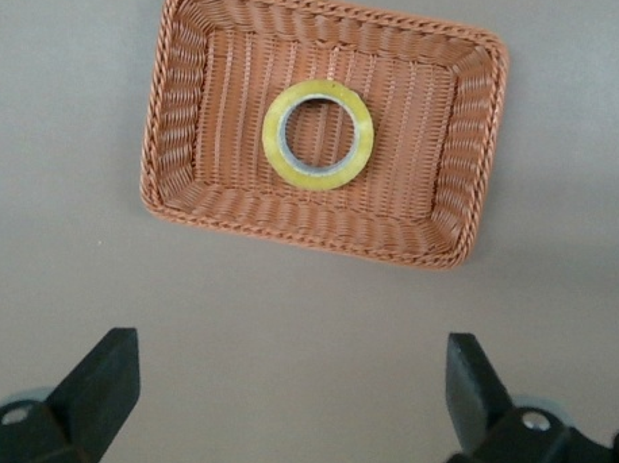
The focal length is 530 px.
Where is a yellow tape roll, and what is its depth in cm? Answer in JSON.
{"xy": [306, 177], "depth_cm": 54.1}
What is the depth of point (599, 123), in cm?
57.5
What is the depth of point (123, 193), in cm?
59.3
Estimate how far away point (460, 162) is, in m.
0.550
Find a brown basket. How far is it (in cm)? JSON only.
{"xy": [237, 43], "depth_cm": 57.0}
